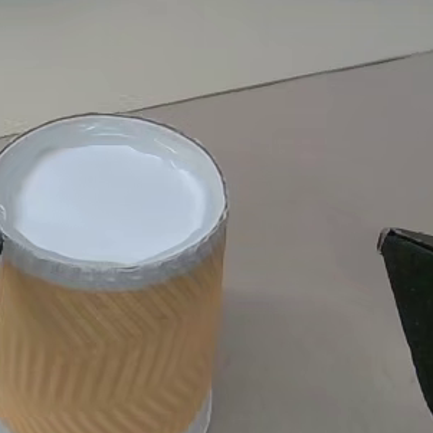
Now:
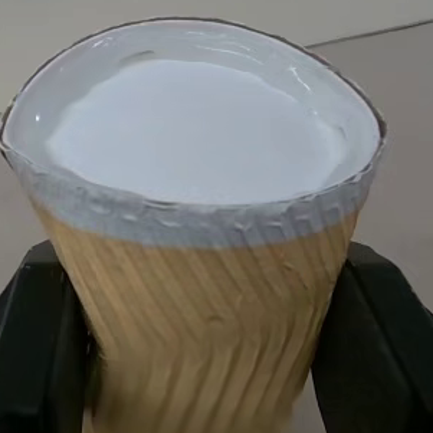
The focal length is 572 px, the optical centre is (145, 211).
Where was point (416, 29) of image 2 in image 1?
[390, 64]
